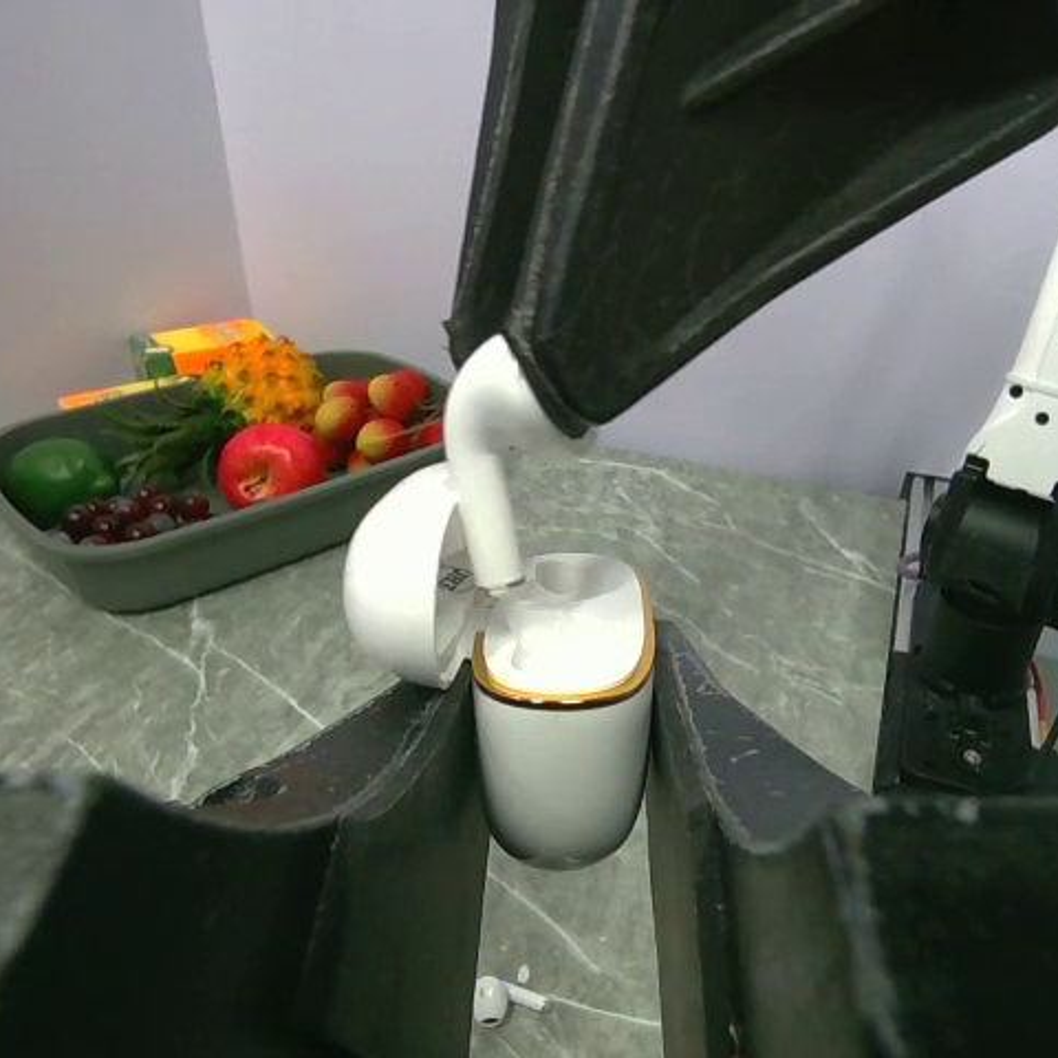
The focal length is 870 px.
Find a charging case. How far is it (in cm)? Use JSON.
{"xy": [558, 649], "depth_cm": 10.2}
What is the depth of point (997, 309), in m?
0.699
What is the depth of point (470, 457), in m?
0.100
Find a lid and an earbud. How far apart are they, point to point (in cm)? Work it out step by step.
Lid: pixel (411, 589), depth ~ 9.4 cm
Earbud: pixel (494, 992), depth ~ 35.7 cm
Gap in the image plane ~ 18.7 cm
Depth gap = 35.7 - 9.4 = 26.3 cm
Total distance = sqrt(gap in the image plane**2 + depth gap**2) = sqrt(18.7**2 + 26.3**2) = 32.3 cm
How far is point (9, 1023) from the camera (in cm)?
3.3
